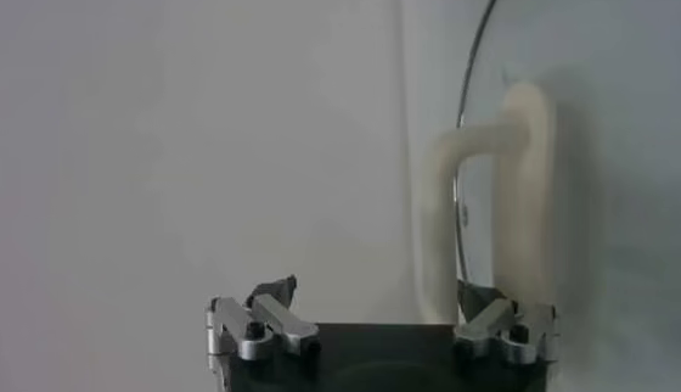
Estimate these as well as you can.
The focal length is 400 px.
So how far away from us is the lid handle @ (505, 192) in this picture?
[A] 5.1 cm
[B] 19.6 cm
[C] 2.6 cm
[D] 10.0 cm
[B] 19.6 cm
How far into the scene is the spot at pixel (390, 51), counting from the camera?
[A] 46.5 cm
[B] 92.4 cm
[A] 46.5 cm
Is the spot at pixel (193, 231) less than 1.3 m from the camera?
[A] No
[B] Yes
[B] Yes
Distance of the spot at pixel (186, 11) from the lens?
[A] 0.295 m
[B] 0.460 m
[B] 0.460 m
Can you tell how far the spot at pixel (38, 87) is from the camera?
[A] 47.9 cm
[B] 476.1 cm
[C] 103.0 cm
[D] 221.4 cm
[A] 47.9 cm
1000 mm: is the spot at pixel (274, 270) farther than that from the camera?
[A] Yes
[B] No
[B] No
